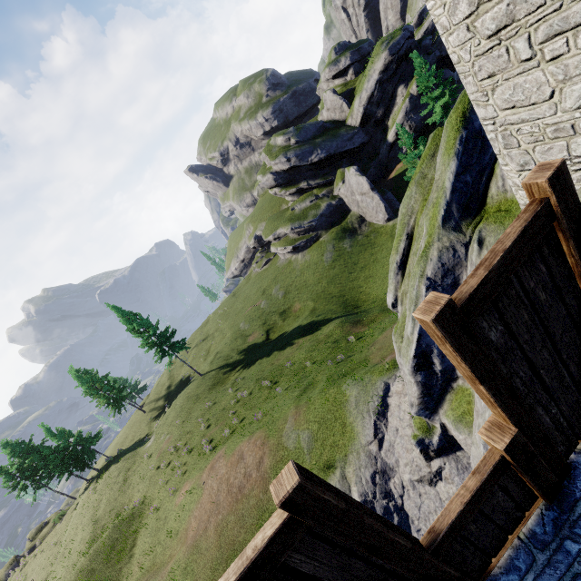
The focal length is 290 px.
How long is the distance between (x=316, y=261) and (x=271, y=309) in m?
9.83

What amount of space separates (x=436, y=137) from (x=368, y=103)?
36.0 metres

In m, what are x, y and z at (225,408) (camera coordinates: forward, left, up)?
(29.72, 6.64, -12.03)

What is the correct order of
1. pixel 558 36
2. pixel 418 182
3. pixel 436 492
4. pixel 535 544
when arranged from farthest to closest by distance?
1. pixel 436 492
2. pixel 418 182
3. pixel 558 36
4. pixel 535 544

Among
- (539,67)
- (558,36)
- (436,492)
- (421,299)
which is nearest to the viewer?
(558,36)

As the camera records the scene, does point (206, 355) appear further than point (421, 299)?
Yes

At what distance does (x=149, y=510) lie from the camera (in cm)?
2548

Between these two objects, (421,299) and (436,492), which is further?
(436,492)

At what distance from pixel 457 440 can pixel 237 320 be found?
4061 centimetres

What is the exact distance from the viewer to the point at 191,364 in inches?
1994

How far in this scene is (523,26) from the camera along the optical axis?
4.46 meters

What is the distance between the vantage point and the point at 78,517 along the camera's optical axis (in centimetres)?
3444

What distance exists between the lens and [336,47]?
149 ft

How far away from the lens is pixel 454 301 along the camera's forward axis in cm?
140

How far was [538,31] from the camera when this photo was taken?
173 inches

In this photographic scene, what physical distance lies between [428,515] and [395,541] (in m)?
13.9

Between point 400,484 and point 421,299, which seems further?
point 400,484

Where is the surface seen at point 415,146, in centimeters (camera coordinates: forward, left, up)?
(4262, -1832, 2111)

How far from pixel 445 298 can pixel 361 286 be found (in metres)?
35.7

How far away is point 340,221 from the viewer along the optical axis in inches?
1804

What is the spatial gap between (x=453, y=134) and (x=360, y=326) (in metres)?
21.2

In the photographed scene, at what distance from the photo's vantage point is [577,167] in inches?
215

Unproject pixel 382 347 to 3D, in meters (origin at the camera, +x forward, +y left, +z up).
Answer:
(20.16, -6.39, -3.94)
